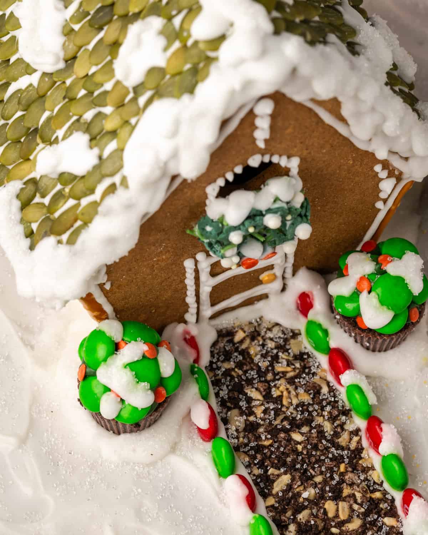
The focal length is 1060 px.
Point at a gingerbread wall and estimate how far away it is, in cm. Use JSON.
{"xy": [184, 206], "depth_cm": 31.7}
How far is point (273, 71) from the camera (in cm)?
27.6
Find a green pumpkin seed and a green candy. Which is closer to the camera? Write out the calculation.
Green pumpkin seed: at (65, 220), depth ≈ 30.6 cm
Green candy: at (223, 457), depth ≈ 34.3 cm
Compare the depths: 30.6 < 34.3
Closer to the camera: green pumpkin seed
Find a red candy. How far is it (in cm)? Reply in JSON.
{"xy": [339, 363], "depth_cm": 36.0}
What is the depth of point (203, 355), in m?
0.369
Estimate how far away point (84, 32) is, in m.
0.306
